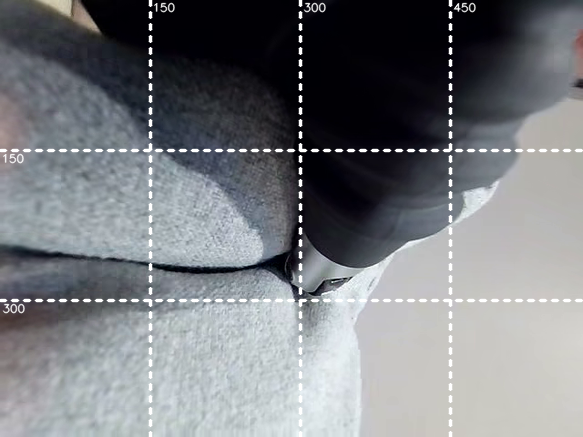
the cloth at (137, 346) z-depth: 71 millimeters
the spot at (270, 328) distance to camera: 75 millimeters
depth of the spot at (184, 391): 71 millimeters
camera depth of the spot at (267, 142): 66 millimeters
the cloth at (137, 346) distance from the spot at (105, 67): 67 millimeters
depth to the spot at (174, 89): 67 millimeters
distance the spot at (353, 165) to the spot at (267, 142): 21 millimeters
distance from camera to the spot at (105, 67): 62 millimeters
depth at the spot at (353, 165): 64 millimeters
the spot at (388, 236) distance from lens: 74 millimeters
